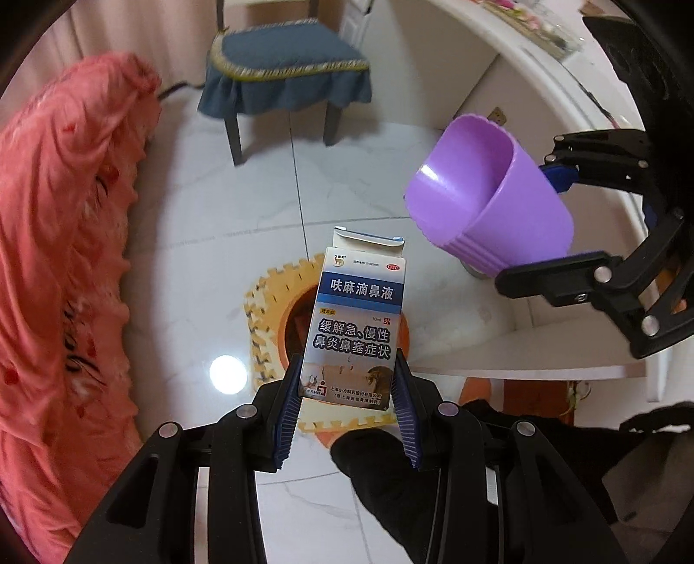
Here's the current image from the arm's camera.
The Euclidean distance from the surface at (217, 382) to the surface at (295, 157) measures 804 mm.
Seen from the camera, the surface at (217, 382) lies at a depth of 670 mm.
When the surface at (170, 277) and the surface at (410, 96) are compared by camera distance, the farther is the surface at (410, 96).
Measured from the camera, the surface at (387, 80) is 763 mm away.
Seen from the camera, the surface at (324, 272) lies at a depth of 112 mm.
